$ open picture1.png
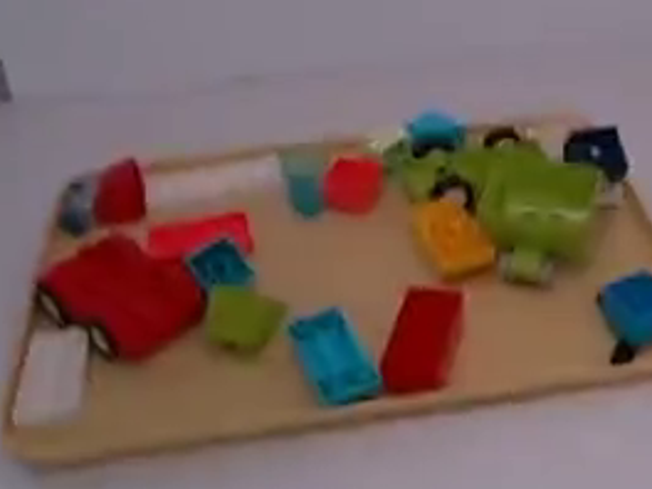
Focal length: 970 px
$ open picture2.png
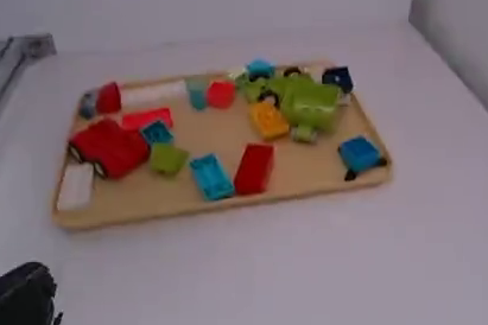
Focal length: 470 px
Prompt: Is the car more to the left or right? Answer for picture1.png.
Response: left

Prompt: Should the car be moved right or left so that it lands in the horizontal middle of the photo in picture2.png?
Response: right

